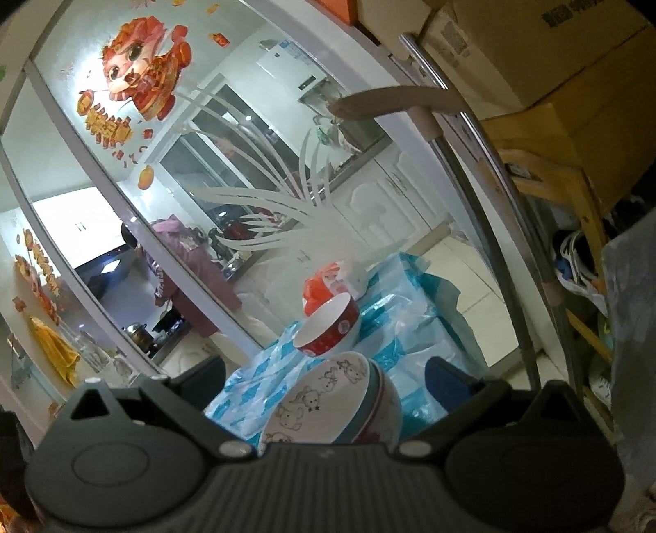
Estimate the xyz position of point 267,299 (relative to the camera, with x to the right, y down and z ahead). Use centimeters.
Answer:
(-14.7, 3.1, 73.7)

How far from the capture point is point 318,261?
0.691 metres

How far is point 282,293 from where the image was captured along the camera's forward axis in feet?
2.389

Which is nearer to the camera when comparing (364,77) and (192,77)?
(364,77)

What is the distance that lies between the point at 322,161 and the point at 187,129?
331mm

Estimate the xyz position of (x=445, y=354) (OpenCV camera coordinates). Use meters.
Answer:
(0.105, 0.061, 0.254)

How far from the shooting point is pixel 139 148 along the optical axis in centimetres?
60.6

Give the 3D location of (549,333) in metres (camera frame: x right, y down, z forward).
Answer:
(0.508, 0.106, 0.563)

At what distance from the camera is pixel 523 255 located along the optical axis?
1.393ft

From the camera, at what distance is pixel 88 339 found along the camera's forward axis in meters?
1.120

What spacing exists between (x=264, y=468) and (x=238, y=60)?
0.736m

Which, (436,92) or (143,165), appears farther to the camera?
(143,165)

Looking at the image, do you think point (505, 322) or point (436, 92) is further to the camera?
point (505, 322)

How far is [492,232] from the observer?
269mm

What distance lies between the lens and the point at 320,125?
576 millimetres

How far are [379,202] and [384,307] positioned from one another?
0.965ft

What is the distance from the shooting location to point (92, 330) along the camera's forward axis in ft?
3.922

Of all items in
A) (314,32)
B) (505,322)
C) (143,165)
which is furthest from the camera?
(505,322)

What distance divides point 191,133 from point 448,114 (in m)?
0.586

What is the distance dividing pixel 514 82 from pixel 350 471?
26.6 cm

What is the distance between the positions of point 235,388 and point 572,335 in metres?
0.630

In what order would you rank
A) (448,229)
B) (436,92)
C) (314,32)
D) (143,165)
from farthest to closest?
1. (448,229)
2. (143,165)
3. (314,32)
4. (436,92)

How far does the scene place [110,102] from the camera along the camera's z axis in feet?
1.818
